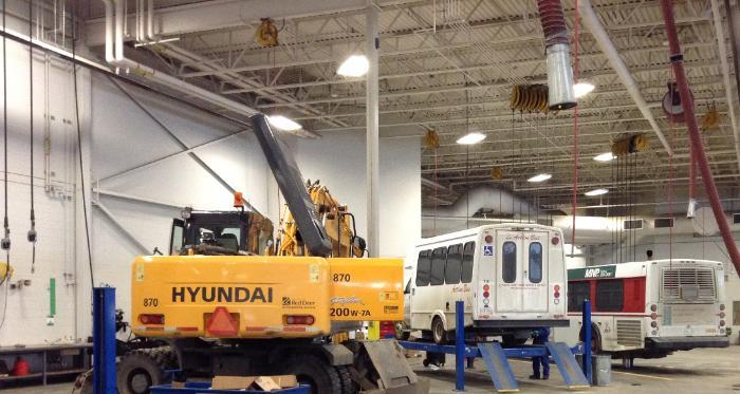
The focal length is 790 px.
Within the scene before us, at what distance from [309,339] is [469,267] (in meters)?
5.23

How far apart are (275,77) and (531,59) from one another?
6.74 metres

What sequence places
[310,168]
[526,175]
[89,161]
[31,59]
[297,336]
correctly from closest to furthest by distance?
[297,336], [31,59], [89,161], [310,168], [526,175]

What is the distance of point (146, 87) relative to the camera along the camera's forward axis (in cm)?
1983

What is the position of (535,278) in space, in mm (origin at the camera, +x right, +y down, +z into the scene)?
(3154, 1552, 15109)

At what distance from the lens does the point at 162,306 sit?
9.78 meters

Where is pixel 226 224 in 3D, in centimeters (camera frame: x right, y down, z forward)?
(-232, 45, 1286)

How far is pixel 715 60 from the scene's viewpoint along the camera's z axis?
64.8 feet

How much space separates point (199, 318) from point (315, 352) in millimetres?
1805

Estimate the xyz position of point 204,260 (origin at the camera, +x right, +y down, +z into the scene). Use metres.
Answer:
(-2.04, 0.78, 9.79)

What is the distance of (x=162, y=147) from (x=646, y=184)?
25612mm

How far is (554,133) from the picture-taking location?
95.2 ft

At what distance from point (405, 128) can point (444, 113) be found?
1835 millimetres

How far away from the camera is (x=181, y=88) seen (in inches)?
761

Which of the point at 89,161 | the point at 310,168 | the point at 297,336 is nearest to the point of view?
the point at 297,336

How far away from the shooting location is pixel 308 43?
63.4ft

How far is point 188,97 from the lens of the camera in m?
21.8

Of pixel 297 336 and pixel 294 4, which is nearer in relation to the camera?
pixel 297 336

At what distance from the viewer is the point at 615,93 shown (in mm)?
23406

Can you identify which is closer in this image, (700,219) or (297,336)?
(297,336)

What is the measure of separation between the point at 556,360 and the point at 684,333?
512 cm

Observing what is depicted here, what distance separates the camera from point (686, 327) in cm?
1811

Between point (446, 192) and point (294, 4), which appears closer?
point (294, 4)
